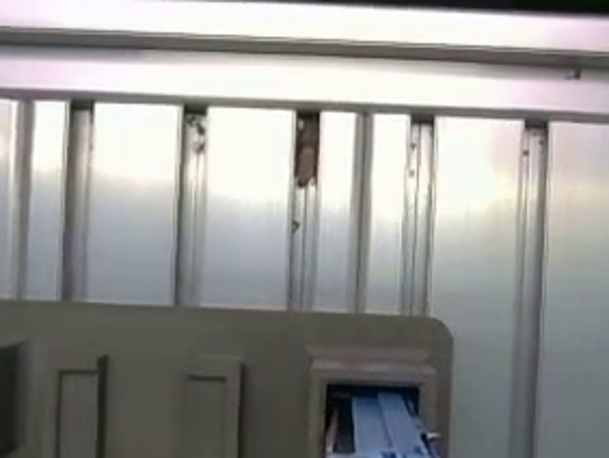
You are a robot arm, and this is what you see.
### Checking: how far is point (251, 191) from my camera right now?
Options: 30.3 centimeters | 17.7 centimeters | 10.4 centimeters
30.3 centimeters

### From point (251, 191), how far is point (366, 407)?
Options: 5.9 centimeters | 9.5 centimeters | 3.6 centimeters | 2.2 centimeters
9.5 centimeters

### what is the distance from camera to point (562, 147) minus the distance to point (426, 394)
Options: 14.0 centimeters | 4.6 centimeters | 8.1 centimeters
4.6 centimeters

